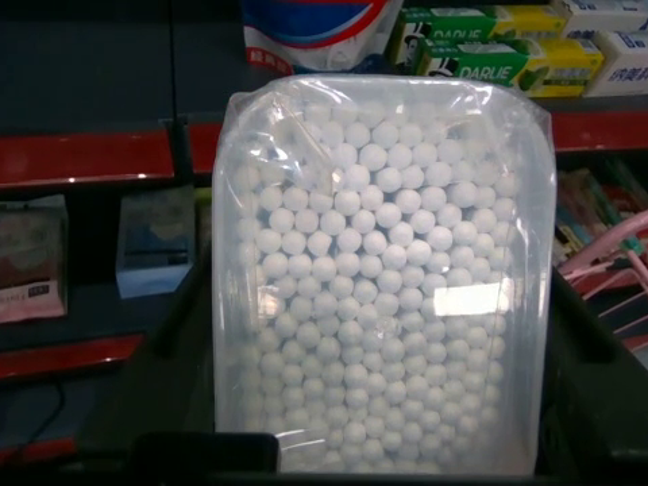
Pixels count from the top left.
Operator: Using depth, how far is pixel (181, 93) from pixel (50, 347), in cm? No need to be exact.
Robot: Approximately 49 cm.
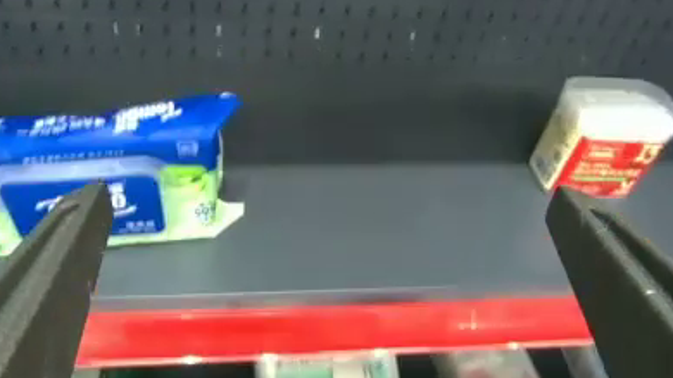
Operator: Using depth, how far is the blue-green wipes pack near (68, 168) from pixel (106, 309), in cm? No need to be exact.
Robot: Approximately 10 cm.
